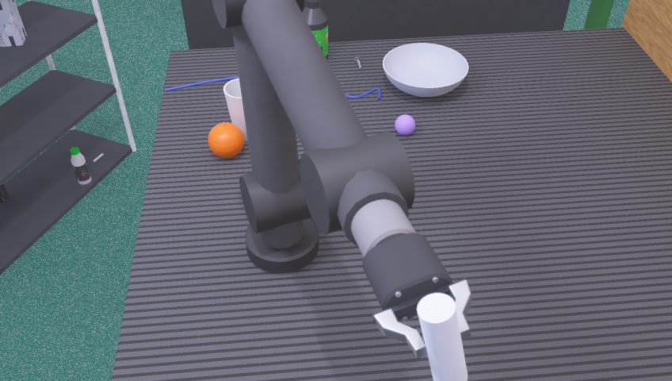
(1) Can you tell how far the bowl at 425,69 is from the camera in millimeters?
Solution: ~1474 millimetres.
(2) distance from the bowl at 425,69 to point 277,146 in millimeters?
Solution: ~660 millimetres.
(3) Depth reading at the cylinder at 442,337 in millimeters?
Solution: ~504 millimetres.
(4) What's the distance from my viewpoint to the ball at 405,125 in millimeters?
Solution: ~1279 millimetres.
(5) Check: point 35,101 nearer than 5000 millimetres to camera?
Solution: Yes.
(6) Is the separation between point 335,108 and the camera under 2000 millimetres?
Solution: Yes.
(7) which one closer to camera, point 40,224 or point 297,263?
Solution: Point 297,263.
